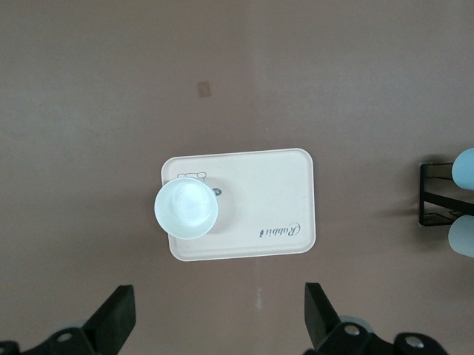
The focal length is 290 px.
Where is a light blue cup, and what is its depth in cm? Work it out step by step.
Location: (187, 208)
Opposite edges: (154, 208), (218, 208)
Size in pixels = 218 − 154 = 64 px
Actual size ≈ 12.0 cm
Depth = focal length × actual size / size in pixels = 290 × 12.0 / 64 = 54.4 cm
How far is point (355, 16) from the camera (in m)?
0.545
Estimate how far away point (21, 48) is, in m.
0.553
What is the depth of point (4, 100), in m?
0.567
